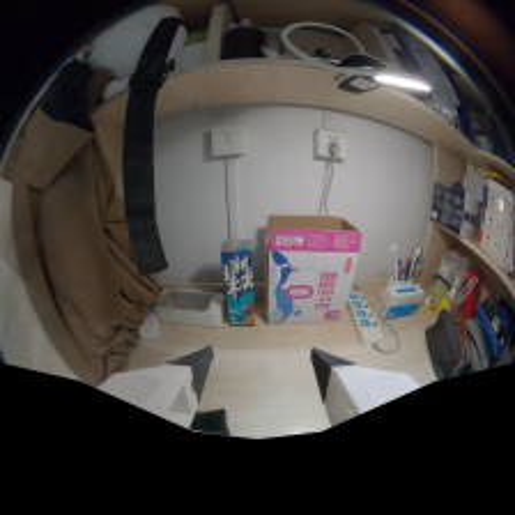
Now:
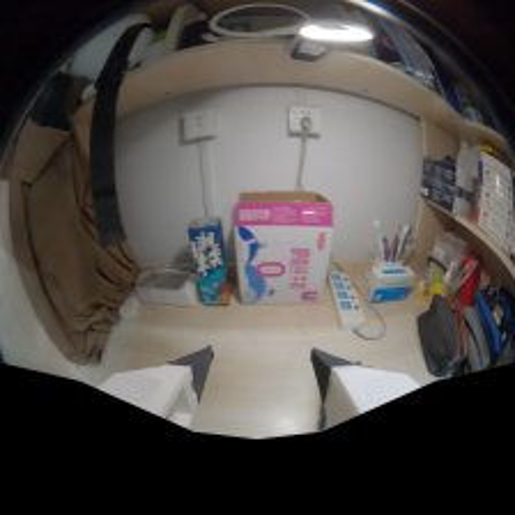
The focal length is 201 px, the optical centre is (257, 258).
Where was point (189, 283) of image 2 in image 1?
[215, 304]
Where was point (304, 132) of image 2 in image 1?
[332, 157]
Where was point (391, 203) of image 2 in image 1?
[403, 225]
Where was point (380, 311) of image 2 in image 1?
[394, 326]
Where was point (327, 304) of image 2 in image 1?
[347, 322]
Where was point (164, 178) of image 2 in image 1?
[186, 194]
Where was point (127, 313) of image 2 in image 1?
[147, 334]
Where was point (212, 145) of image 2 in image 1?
[239, 164]
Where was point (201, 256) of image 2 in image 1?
[233, 279]
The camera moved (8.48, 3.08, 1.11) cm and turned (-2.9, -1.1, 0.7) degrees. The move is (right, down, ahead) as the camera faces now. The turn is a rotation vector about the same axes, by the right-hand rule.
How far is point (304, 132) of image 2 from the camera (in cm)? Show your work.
Same point in image 1: (332, 157)
Lens distortion: too large to triangulate
Estimated depth ~ 45.0 cm
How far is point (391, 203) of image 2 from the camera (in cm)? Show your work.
Same point in image 1: (403, 225)
Lens distortion: too large to triangulate
Estimated depth ~ 56.6 cm
